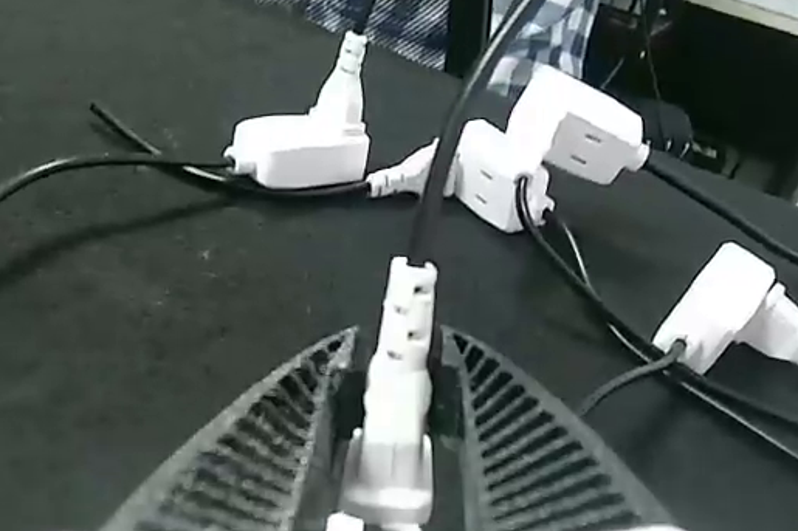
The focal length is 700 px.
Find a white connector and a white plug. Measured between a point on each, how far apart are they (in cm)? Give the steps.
White connector: at (733, 301), depth ≈ 22.3 cm
White plug: at (569, 126), depth ≈ 26.8 cm
Difference across the image ≈ 7.5 cm
Depth difference = 26.8 − 22.3 = 4.5 cm
Total distance = √(difference across the image² + depth difference²) = √(7.5² + 4.5²) = 8.7 cm
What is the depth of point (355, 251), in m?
0.24
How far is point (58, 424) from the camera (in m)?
0.16
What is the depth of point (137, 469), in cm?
15.7
